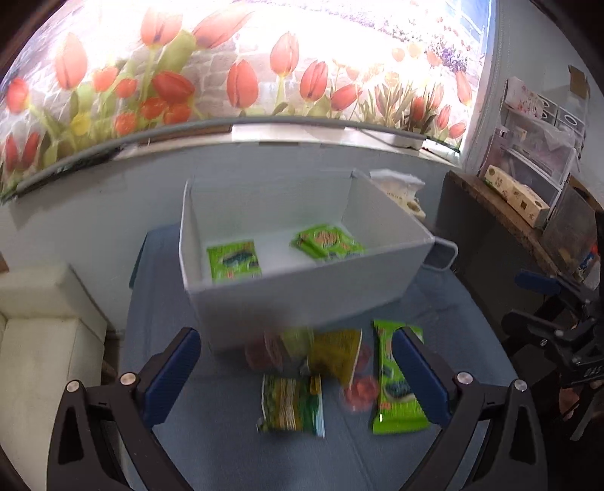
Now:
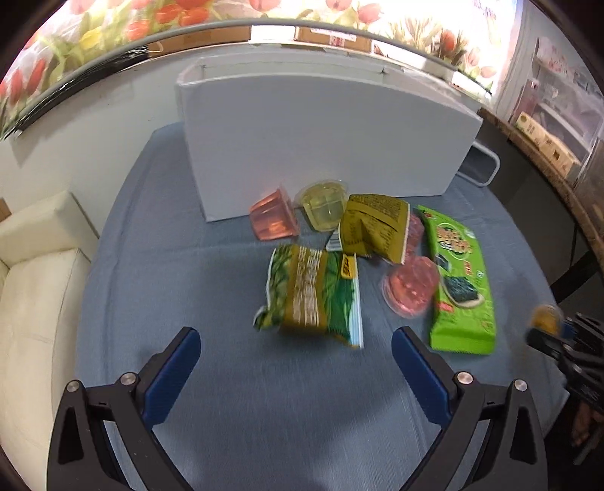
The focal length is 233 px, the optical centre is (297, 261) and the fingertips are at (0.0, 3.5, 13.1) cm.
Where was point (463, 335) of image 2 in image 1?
[398, 422]
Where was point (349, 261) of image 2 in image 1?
[315, 381]
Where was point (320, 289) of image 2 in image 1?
[296, 405]
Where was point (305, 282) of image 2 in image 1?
[286, 404]
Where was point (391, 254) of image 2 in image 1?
[342, 380]
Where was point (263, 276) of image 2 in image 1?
[258, 397]
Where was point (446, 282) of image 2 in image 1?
[388, 387]
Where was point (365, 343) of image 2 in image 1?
[327, 434]
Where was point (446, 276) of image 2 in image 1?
[388, 382]
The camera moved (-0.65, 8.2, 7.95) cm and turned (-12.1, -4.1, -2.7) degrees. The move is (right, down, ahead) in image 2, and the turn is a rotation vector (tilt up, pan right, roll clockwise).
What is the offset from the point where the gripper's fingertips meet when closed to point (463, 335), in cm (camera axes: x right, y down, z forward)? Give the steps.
In image 1: (398, 422)
Lens distortion: too large to triangulate
Depth ~ 13.8 cm
Right of the camera ~ 12.7 cm
Down from the camera ~ 5.7 cm
Offset = (right, down, depth) - fingertips = (12.7, 5.7, 13.8) - (0.0, 3.5, 13.1) = (12.7, 2.2, 0.7) cm
Would the fingertips close on that exact spot? no
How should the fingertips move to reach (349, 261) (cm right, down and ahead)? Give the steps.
In image 1: (315, 381)
Lens distortion: too large to triangulate
Depth ~ 17.1 cm
Right of the camera = (x - centre x) * depth / focal length = (349 - 297) * 17.1 / 233 = 3.8 cm
Down from the camera = (y - centre y) * depth / focal length = (261 - 261) * 17.1 / 233 = 0.0 cm
Offset = (right, down, depth) - fingertips = (3.8, 0.0, 17.1) - (0.0, 3.5, 13.1) = (3.8, -3.5, 4.0) cm
Would the fingertips close on that exact spot? no
